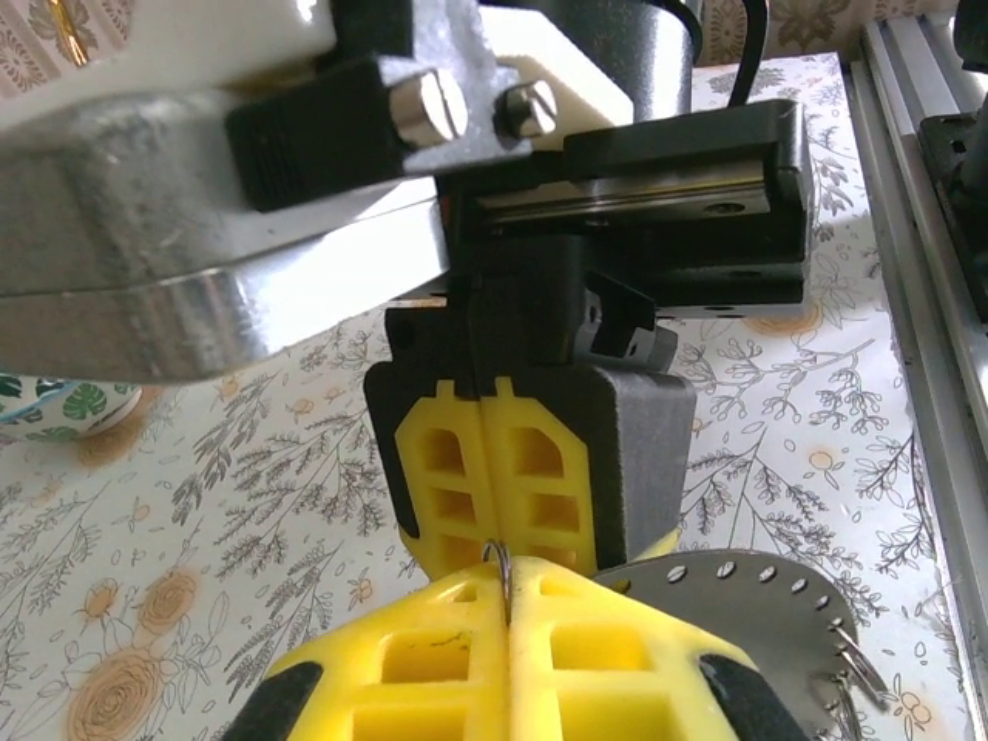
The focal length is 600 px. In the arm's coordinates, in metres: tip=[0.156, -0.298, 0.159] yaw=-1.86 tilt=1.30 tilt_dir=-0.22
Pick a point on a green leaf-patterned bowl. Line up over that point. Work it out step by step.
Green leaf-patterned bowl: pixel (50, 409)
Going straight down, the gripper lands at: (510, 591)
Error right in the picture ≈ -0.275 m
Error up in the picture ≈ 0.181 m
Picture right, in the arm's axes = (cos(yaw), sin(yaw)) = (cos(-1.86), sin(-1.86)) = (-0.285, -0.958)
Picture up, in the arm's axes = (-sin(yaw), cos(yaw)) = (0.958, -0.285)
Move = error right × picture right + error up × picture up = -0.275 × (-0.285, -0.958) + 0.181 × (0.958, -0.285) = (0.252, 0.212) m
Target = tip + move = (0.156, -0.298) + (0.252, 0.212) = (0.408, -0.086) m
Distance to move = √(0.252² + 0.212²) = 0.329 m
Already lined up (within 0.02 m)? 0.329 ≥ 0.02, so no
